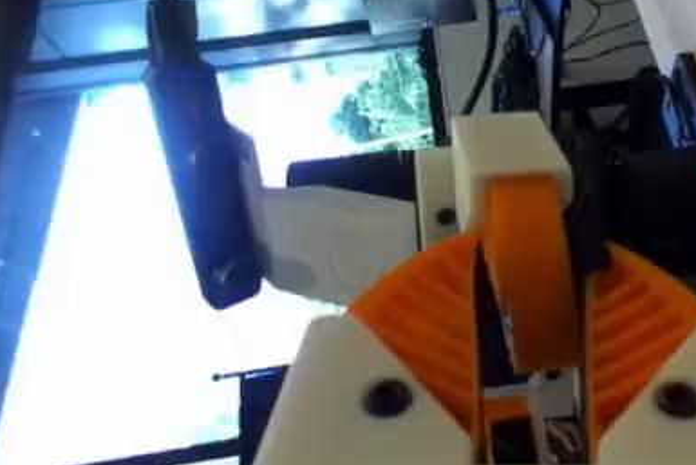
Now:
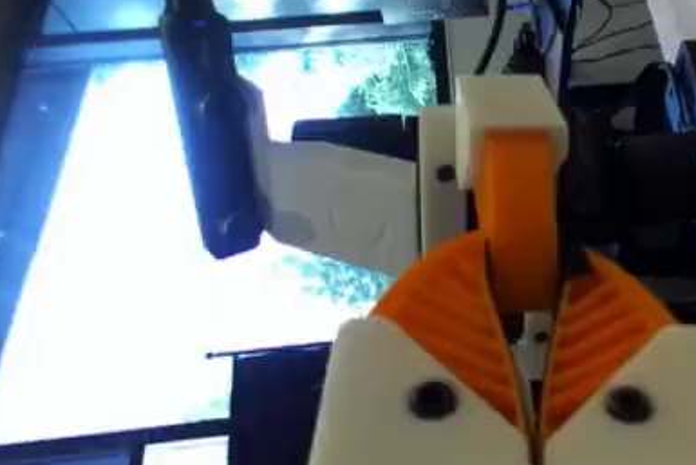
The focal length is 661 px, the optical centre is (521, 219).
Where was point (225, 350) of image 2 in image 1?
[232, 371]
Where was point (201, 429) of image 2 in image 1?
[211, 451]
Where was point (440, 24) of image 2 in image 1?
[428, 32]
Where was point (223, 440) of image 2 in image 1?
[233, 461]
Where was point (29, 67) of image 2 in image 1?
[19, 95]
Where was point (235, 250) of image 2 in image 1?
[235, 300]
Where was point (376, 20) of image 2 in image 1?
[365, 30]
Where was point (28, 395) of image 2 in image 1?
[35, 425]
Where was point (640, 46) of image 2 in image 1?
[632, 42]
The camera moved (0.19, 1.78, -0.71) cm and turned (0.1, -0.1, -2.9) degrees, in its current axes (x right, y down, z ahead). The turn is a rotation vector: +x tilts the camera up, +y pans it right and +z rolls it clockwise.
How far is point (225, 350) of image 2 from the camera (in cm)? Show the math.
In image 1: (232, 371)
Lens distortion: small
With the camera's turn undone = (232, 371) rotated by (-0.1, 0.1, 2.9) degrees = (226, 357)
Parallax in y = 357 - 350 = 7 px, too small to triangulate
Depth: about 225.4 cm
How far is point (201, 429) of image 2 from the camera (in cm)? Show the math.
In image 1: (211, 451)
Lens distortion: small
With the camera's turn undone = (211, 451) rotated by (-0.1, 0.1, 2.9) degrees = (201, 436)
Parallax in y = 436 - 429 = 7 px, too small to triangulate
Depth: about 209.8 cm
